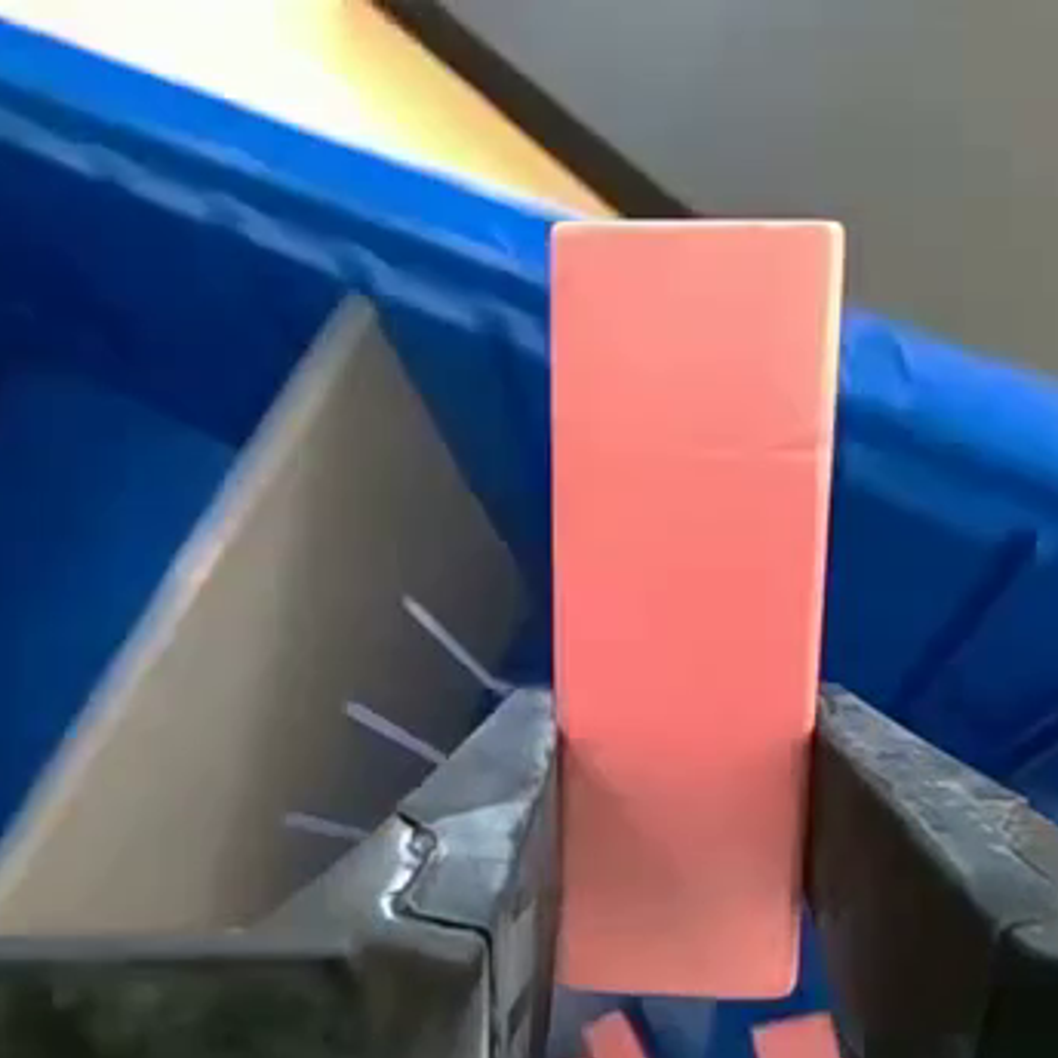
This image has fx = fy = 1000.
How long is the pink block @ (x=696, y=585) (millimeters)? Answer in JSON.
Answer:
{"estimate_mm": 76}
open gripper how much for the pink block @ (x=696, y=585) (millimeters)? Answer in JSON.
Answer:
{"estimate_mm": 26}
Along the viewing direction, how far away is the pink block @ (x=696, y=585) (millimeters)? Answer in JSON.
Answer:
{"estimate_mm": 95}
